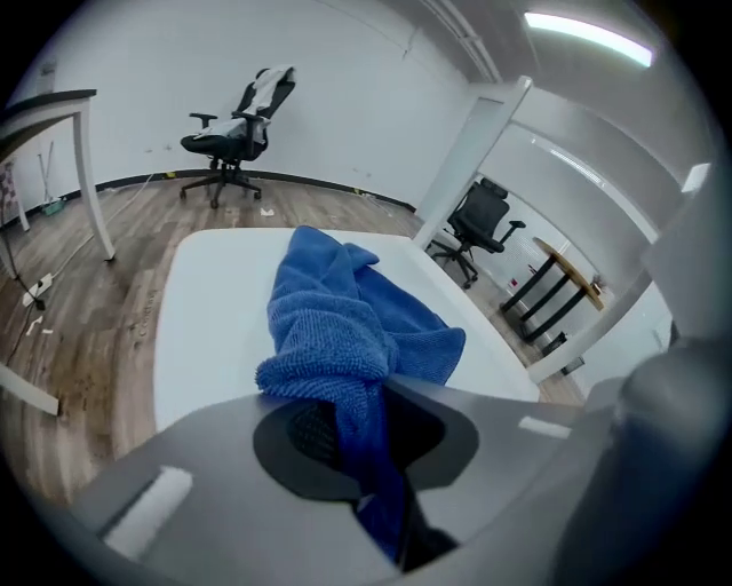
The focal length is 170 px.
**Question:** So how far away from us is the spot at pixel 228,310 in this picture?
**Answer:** 4.5 in.

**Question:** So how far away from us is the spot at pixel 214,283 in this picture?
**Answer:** 4.8 in.

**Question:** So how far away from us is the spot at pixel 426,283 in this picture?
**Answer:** 10.2 in.

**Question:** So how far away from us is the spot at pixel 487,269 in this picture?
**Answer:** 82.2 in.

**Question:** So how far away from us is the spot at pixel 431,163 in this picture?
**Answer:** 91.9 in.

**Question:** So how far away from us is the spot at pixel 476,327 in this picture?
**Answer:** 9.0 in.

